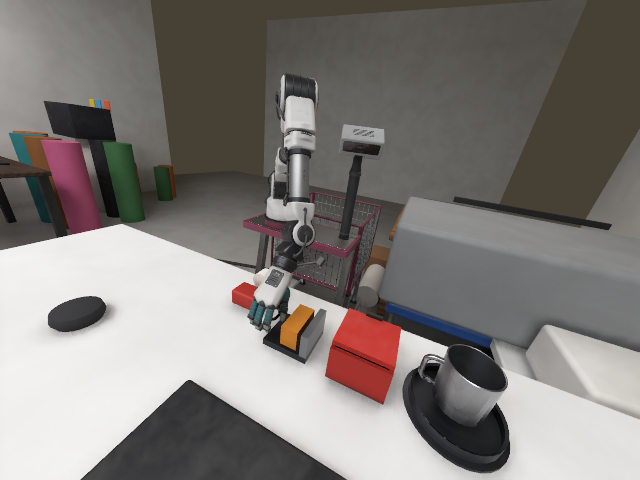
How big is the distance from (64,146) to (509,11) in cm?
722.3

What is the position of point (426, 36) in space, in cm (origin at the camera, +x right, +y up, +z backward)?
(228.1, 435.9, -490.0)

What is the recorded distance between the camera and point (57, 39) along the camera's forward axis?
292.4cm

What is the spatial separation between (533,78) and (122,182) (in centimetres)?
719.1

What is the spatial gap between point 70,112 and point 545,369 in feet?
14.219

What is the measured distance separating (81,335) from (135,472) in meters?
0.384

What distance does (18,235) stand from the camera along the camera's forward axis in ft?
7.681

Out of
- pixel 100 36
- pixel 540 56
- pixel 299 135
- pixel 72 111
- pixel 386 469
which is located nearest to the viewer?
pixel 386 469

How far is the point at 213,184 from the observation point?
558.4 cm

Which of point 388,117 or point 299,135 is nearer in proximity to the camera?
point 299,135

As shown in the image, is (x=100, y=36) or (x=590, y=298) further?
(x=100, y=36)

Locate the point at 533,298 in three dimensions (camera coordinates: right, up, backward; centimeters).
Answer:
(84.3, -23.1, -90.3)

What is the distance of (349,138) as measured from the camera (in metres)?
0.775

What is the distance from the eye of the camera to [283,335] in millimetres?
549

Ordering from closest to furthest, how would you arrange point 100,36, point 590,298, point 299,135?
point 299,135 → point 590,298 → point 100,36

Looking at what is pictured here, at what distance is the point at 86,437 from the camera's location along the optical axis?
0.371 m

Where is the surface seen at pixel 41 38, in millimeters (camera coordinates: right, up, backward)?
(-3422, 2476, -2811)

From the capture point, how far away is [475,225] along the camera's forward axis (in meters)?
1.140

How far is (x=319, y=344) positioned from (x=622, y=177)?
3282 mm

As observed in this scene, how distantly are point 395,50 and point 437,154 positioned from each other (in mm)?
2522

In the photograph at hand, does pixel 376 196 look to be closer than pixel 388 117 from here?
No

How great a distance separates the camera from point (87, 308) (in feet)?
1.849

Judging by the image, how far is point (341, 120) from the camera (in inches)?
240.86
